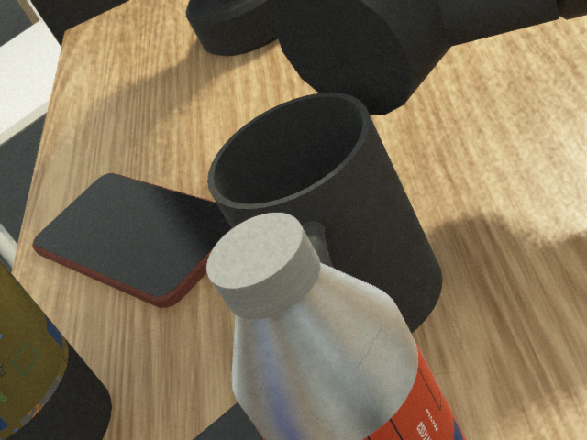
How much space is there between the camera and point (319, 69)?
43.3 cm

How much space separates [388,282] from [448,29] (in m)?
0.110

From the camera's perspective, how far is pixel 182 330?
1.644 feet

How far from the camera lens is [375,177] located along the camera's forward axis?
39.5cm

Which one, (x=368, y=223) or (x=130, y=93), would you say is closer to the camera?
(x=368, y=223)

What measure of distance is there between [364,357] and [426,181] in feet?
0.795

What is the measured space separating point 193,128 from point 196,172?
0.055 m

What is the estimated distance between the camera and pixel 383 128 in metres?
0.562

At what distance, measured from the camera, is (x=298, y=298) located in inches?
10.65

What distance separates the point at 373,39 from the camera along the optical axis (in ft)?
1.304

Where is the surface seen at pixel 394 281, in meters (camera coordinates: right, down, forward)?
(0.043, 0.026, 0.415)

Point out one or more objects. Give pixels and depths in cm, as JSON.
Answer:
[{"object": "bottle", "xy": [320, 345], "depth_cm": 27.5}]

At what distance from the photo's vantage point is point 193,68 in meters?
0.729

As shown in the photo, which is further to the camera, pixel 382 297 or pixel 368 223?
pixel 368 223

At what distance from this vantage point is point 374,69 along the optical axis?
41.1 cm

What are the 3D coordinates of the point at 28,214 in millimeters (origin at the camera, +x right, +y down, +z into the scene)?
(-181, -3, 666)

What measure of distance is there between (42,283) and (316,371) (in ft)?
1.162

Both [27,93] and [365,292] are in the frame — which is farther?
[27,93]
